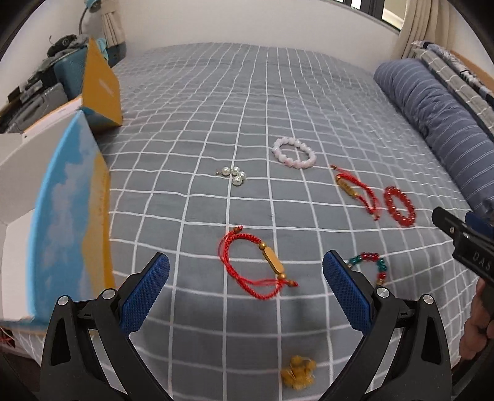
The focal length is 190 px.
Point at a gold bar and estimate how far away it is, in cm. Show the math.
Pixel: (268, 254)
Opposite edges: (264, 247), (282, 274)
Size in pixels = sqrt((282 - 264)^2 + (274 - 247)^2) = 32 px
Actual size: about 3.1 cm
Depth = focal length * actual size / size in pixels = 190 * 3.1 / 32 = 18.4 cm
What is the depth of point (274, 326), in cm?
14.2
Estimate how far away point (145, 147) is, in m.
0.27
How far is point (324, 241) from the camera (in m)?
0.19
